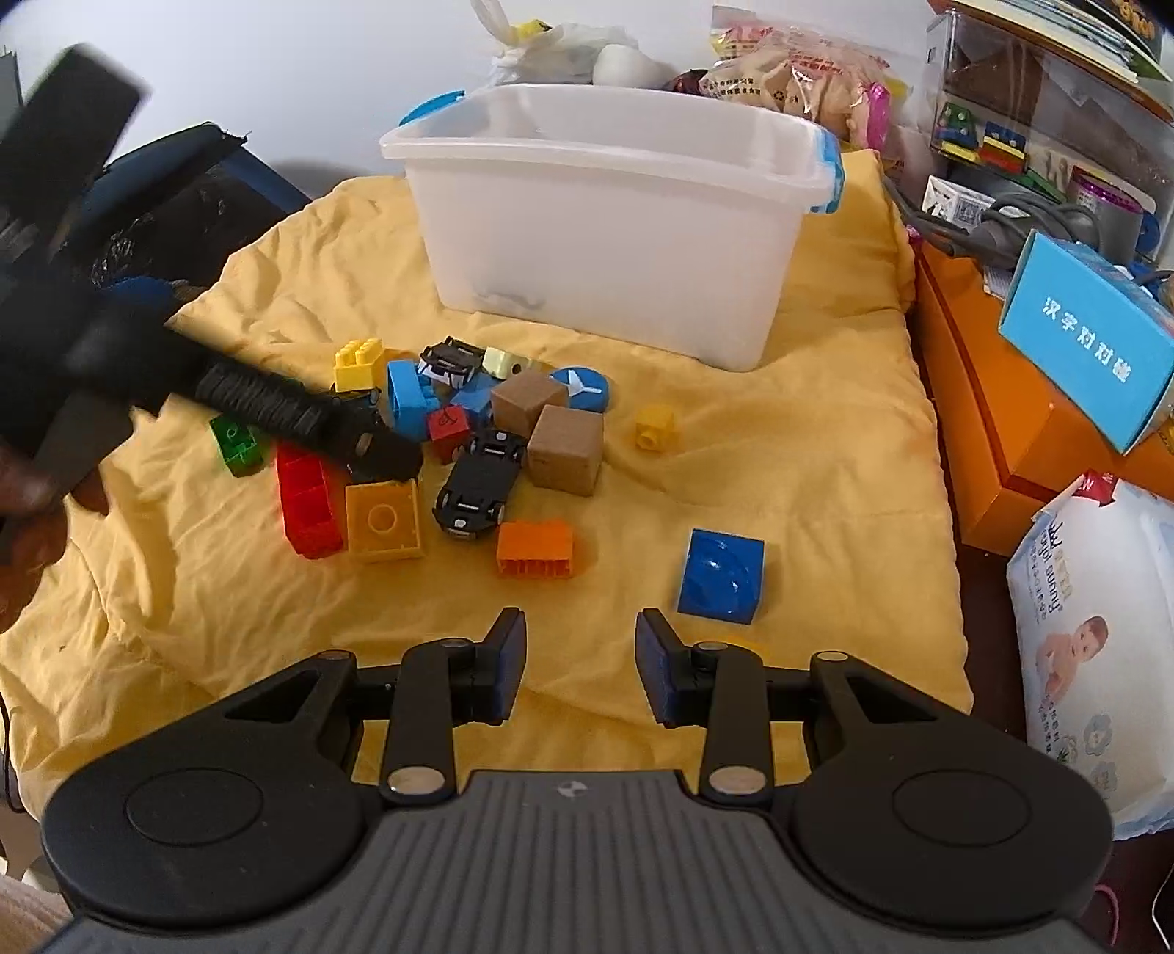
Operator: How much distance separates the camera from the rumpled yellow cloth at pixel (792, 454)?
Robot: 26.6cm.
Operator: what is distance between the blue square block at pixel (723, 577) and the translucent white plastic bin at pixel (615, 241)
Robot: 19.3cm.
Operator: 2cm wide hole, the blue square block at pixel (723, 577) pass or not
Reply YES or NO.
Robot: NO.
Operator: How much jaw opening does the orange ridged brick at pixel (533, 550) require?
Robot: 3.1cm.
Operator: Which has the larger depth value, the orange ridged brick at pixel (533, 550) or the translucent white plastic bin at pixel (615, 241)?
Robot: The translucent white plastic bin.
